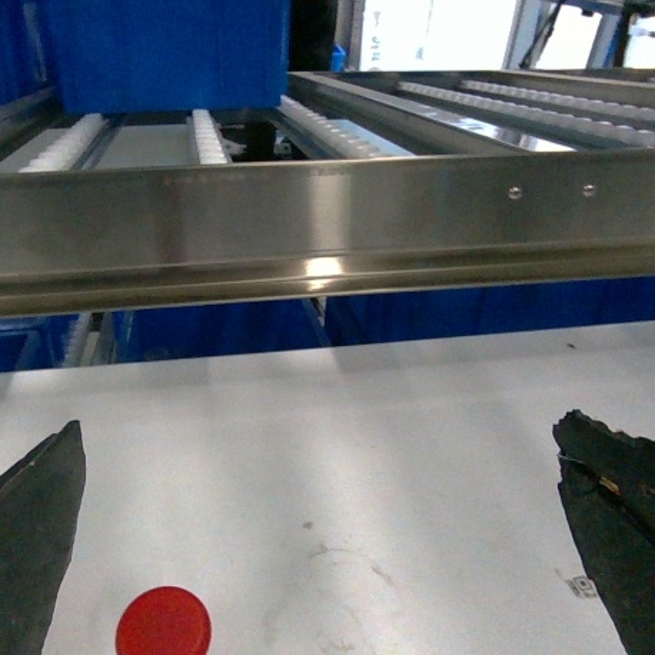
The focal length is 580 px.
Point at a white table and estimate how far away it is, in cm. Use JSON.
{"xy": [368, 439], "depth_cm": 40.9}
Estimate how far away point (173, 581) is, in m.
0.322
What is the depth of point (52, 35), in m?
0.750
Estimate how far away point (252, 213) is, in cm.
38.0
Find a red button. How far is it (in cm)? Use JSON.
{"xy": [162, 622], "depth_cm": 22.9}
